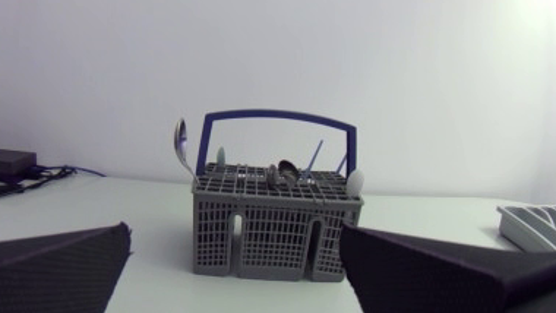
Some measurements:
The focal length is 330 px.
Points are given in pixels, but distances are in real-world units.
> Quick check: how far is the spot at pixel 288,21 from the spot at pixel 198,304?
25.2 inches.
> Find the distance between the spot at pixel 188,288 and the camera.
15.0 inches.
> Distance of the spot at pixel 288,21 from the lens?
29.1 inches.
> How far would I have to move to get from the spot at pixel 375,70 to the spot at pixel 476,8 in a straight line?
16.3 inches.
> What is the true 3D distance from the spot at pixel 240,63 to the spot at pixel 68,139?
19.2 inches.
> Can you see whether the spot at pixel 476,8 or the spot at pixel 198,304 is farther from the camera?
The spot at pixel 476,8.
